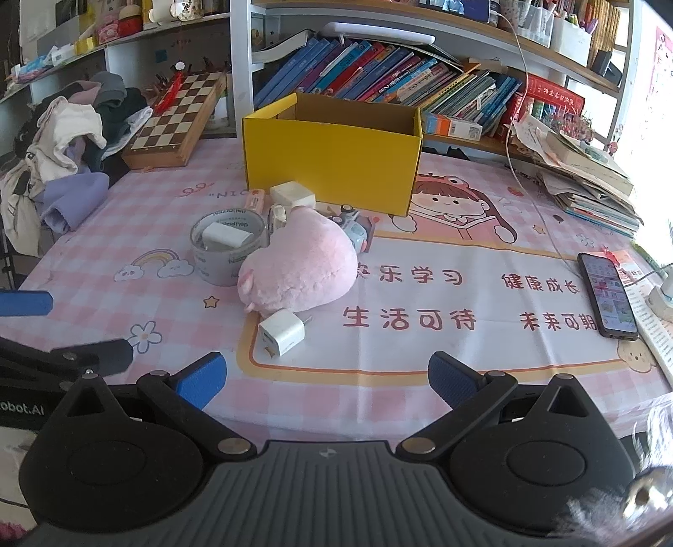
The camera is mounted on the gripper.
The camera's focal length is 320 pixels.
The side of the image the tape roll must move toward to reach the yellow cardboard box located at 332,162 is the right.
Pushing the cream block located at 292,194 to the pink plush pig moves it, in depth from the camera, closer
depth from camera, the white charger cube located at 282,333 vs the yellow cardboard box located at 332,162: closer
The displacement taking the tape roll located at 229,248 to the cream block located at 292,194, expressed in the camera's left/right, up/down and forward/back, is 5.2 cm right, 7.8 cm up and 9.0 cm forward.
In this shot, the vertical image direction of the white charger cube located at 282,333 with respect to the tape roll is down.
